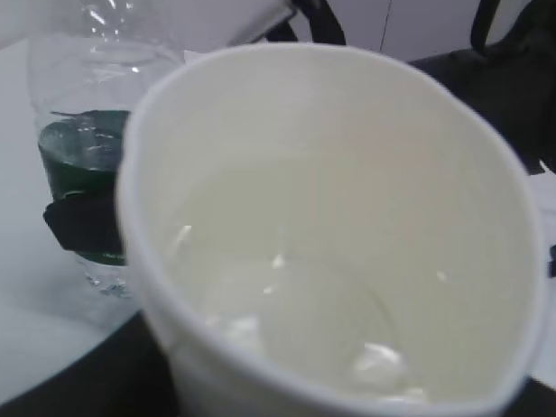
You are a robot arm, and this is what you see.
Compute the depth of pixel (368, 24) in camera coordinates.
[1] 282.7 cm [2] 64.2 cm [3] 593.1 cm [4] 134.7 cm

[4]

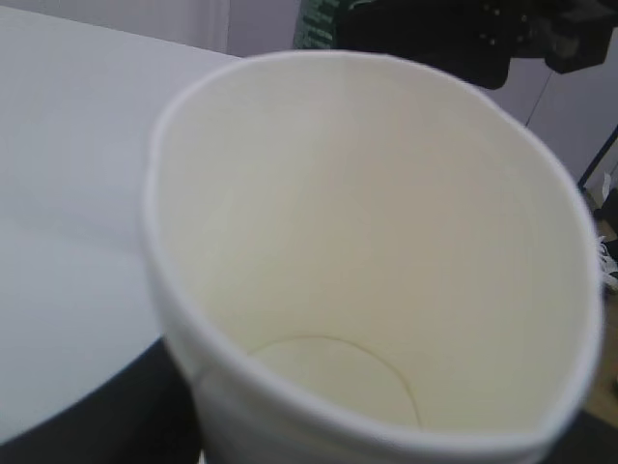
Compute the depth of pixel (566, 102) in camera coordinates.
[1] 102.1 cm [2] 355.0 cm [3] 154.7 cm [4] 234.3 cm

[3]

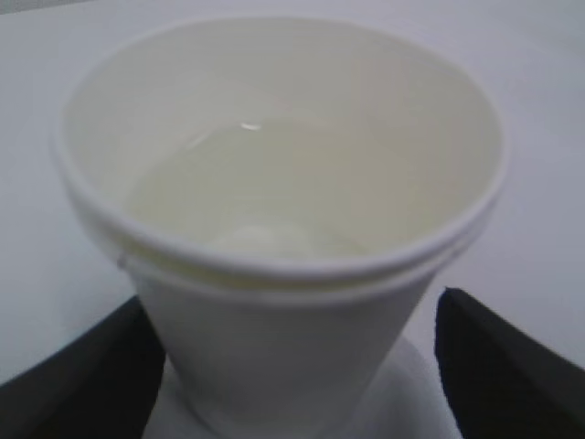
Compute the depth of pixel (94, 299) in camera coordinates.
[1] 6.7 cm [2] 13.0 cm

[2]

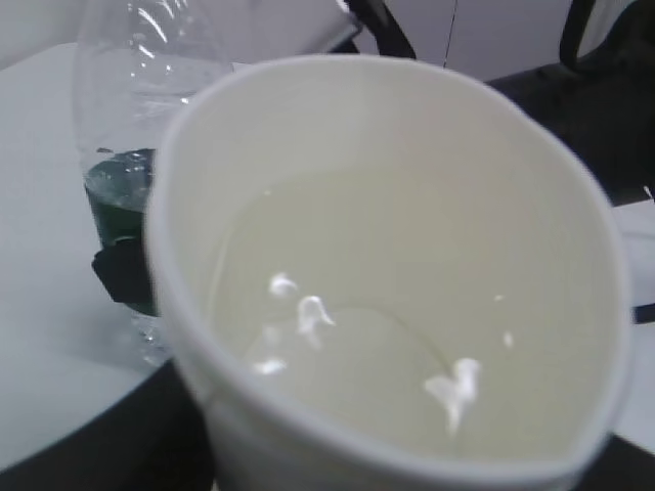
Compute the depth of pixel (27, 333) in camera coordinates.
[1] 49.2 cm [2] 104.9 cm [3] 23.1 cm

[3]

